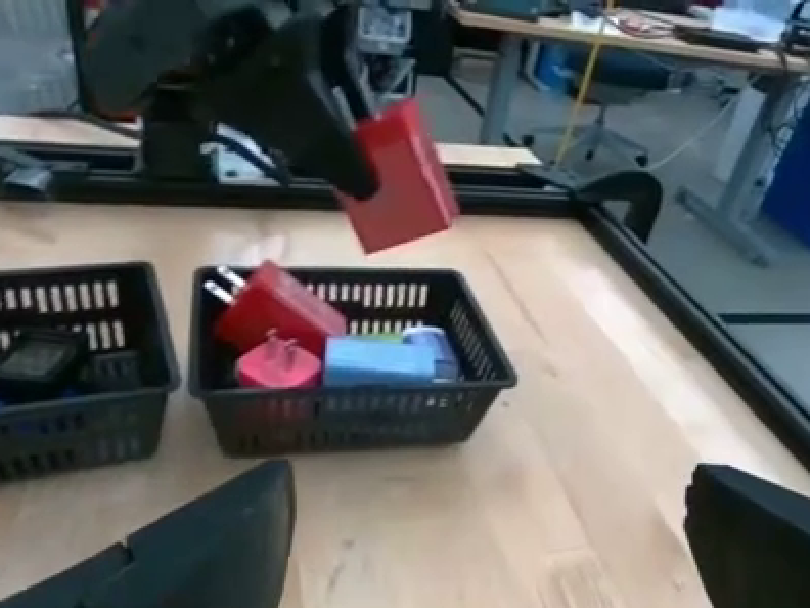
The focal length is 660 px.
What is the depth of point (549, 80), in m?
3.397
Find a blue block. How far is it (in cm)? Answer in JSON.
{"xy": [377, 359], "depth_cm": 32.9}
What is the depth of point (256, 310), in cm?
33.4
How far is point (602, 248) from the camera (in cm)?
57.8
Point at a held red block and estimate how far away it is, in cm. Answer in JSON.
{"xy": [401, 175], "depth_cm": 28.0}
